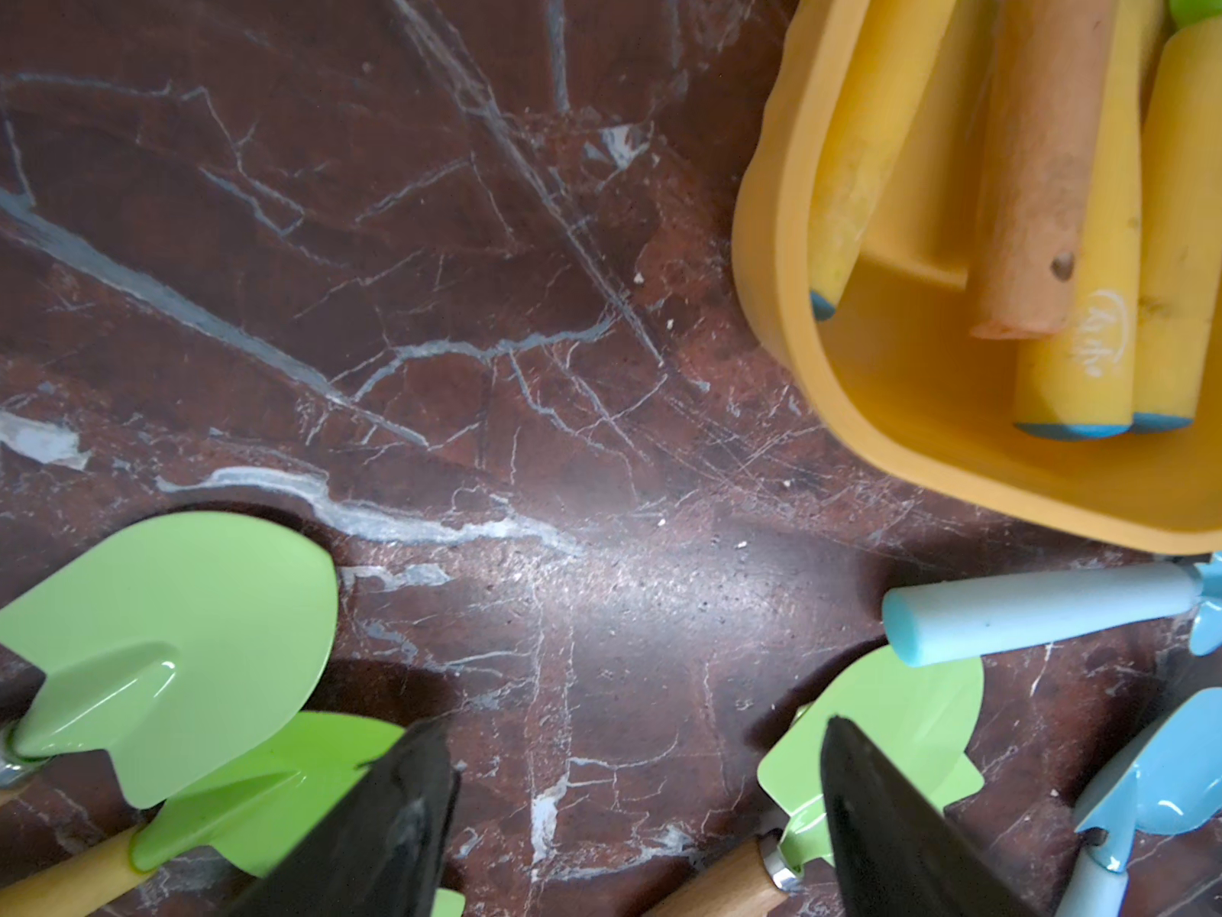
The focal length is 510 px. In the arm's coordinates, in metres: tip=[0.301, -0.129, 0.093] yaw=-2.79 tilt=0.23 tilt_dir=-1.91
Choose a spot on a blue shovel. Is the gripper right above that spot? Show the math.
Blue shovel: pixel (1197, 756)
Going straight down, the gripper lands at: (596, 540)
Gap right in the image ≈ 0.265 m
Gap up in the image ≈ -0.112 m
Image right, in the arm's axes = (cos(yaw), sin(yaw)) = (cos(-2.79), sin(-2.79)) = (-0.939, -0.344)
Image up, in the arm's axes = (-sin(yaw), cos(yaw)) = (0.344, -0.939)
Move = gap right · image right + gap up · image up = 0.265 · (-0.939, -0.344) + (-0.112) · (0.344, -0.939) = (-0.287, 0.014) m
Target = tip + move = (0.301, -0.129) + (-0.287, 0.014) = (0.014, -0.115) m
Distance to move = √((-0.287)² + 0.014²) = 0.287 m
Lined up (within 0.02 m)? 0.287 ≥ 0.02, so no
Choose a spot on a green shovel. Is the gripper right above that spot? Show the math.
Green shovel: pixel (179, 632)
Going straight down, the gripper lands at: (596, 540)
Gap right in the image ≈ -0.133 m
Gap up in the image ≈ -0.020 m
Image right, in the arm's axes = (cos(yaw), sin(yaw)) = (cos(-2.79), sin(-2.79)) = (-0.939, -0.344)
Image up, in the arm's axes = (-sin(yaw), cos(yaw)) = (0.344, -0.939)
Move = gap right · image right + gap up · image up = -0.133 · (-0.939, -0.344) + (-0.020) · (0.344, -0.939) = (0.118, 0.065) m
Target = tip + move = (0.301, -0.129) + (0.118, 0.065) = (0.419, -0.064) m
Distance to move = √(0.118² + 0.065²) = 0.135 m
Lined up (within 0.02 m)? 0.135 ≥ 0.02, so no
